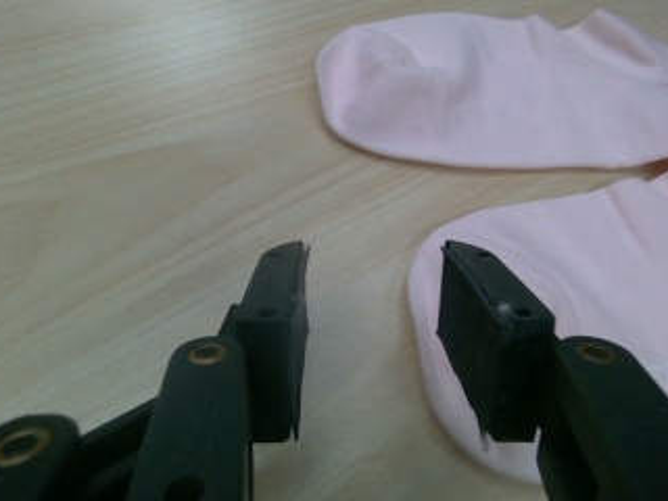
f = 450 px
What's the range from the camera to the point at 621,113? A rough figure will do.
Along the camera's viewing axis, the point at 621,113 is 18 cm out.
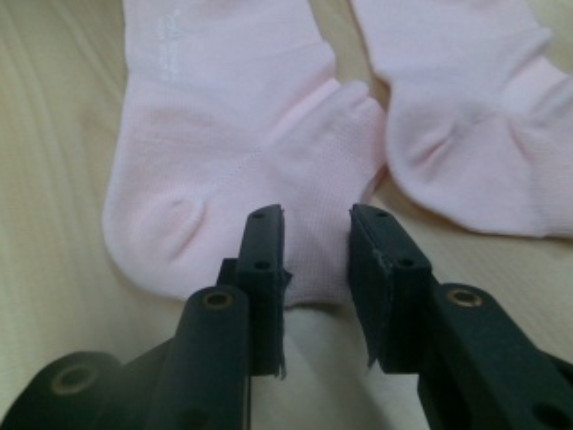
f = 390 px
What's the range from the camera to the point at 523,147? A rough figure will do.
Along the camera's viewing axis, the point at 523,147 is 14 cm out.
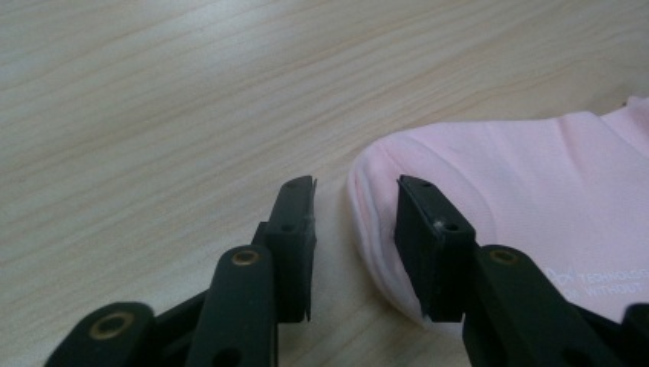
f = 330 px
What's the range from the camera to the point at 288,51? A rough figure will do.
Along the camera's viewing axis, the point at 288,51 is 14 cm out.
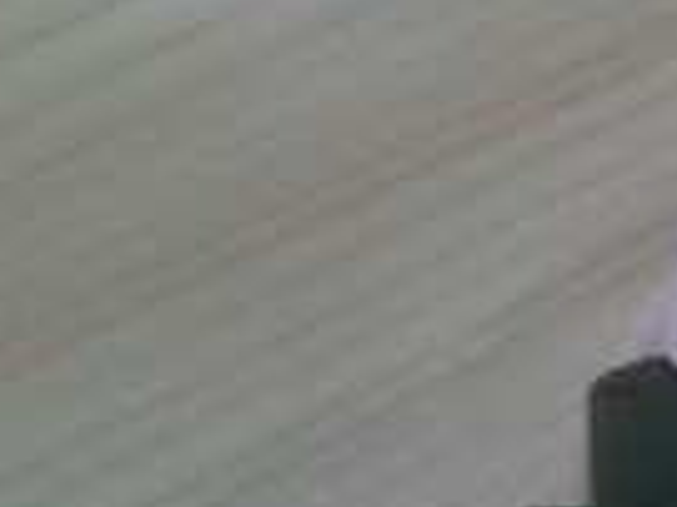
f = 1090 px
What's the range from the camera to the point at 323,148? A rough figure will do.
Along the camera's viewing axis, the point at 323,148 is 16 cm out.
